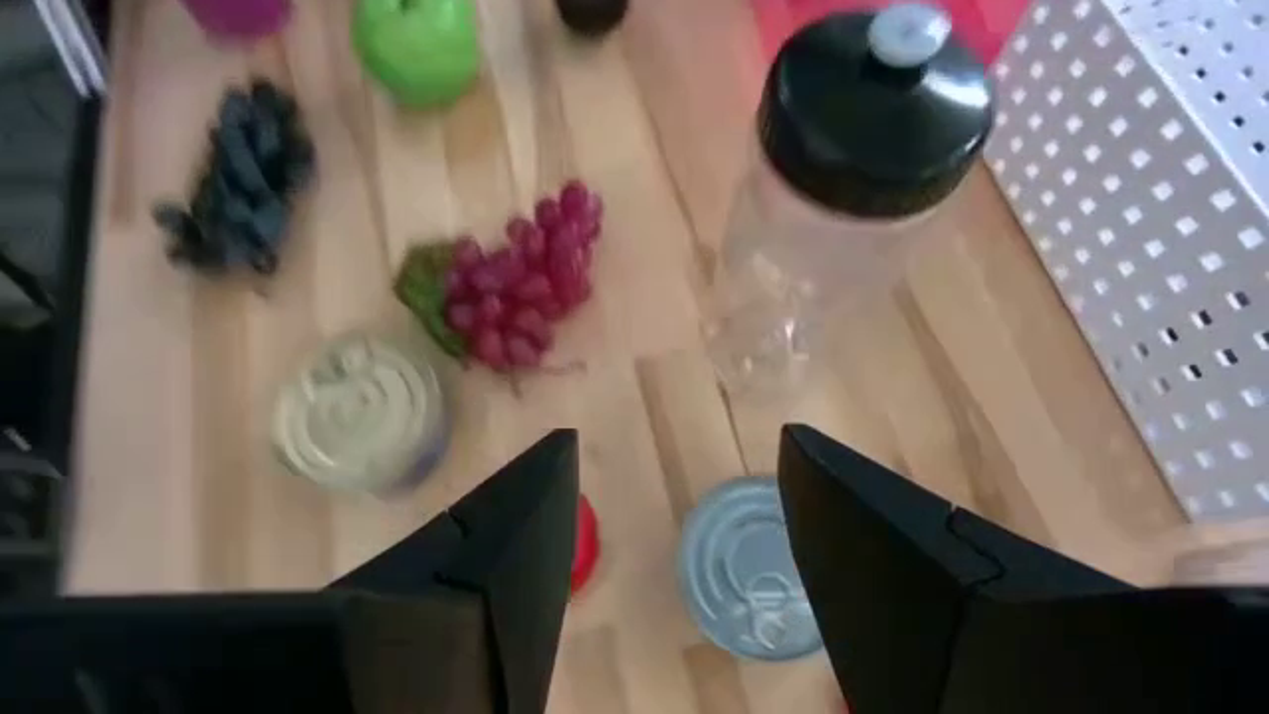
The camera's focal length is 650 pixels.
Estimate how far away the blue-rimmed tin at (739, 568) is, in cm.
28.9
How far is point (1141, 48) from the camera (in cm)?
29.9
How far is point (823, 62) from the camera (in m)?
0.188
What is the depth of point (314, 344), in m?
0.383
